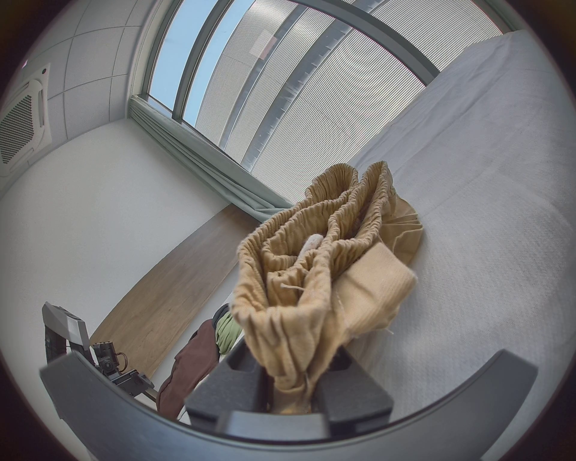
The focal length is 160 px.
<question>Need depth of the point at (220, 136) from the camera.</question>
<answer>113.3 cm.</answer>
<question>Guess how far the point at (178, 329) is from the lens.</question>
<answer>64.9 cm.</answer>
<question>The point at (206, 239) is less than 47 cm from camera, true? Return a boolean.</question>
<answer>False</answer>
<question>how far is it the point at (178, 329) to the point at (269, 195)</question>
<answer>107.2 cm.</answer>
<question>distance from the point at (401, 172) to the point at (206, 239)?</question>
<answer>114.4 cm.</answer>
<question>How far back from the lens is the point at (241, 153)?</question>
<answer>114.6 cm.</answer>
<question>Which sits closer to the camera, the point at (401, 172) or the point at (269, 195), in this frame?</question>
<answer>The point at (401, 172).</answer>
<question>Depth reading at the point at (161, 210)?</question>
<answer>99.0 cm.</answer>
